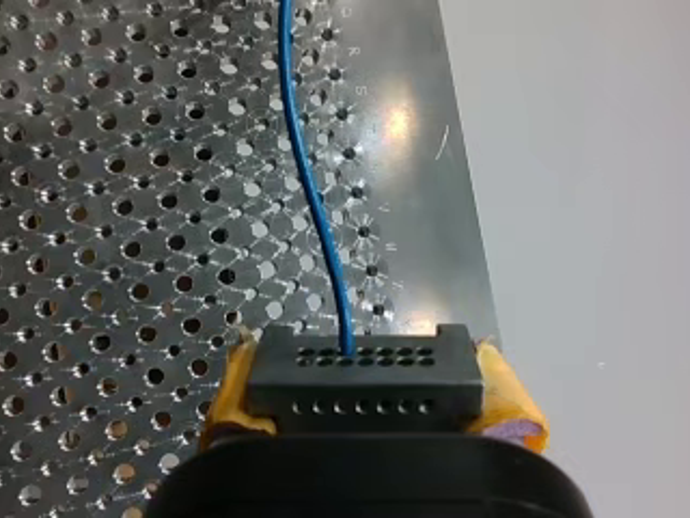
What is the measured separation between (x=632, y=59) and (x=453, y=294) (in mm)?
172

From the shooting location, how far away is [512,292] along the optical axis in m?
0.343

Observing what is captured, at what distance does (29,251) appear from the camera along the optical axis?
0.294m

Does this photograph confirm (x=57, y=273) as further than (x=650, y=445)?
No

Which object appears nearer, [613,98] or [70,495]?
[70,495]

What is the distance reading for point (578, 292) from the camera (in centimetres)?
35.2

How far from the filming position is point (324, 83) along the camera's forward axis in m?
0.326

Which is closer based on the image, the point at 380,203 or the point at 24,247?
the point at 24,247

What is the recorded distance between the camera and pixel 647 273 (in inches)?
14.21

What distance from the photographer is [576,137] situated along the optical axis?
1.172 ft

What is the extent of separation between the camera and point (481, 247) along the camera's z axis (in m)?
0.336

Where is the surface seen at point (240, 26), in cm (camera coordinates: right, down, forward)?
(-5.1, -11.3, 32.1)

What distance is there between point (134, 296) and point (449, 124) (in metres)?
0.178

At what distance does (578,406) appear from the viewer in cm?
34.8

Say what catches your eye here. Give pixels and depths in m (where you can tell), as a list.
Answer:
- blue cable (309, 184)
- black connector (365, 378)
- perforated desk (57, 216): 0.298 m

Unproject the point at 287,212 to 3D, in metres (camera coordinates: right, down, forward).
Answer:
(-0.028, -0.023, 0.317)

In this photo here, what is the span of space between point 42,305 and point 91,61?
0.375 feet

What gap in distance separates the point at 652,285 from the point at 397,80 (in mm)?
181
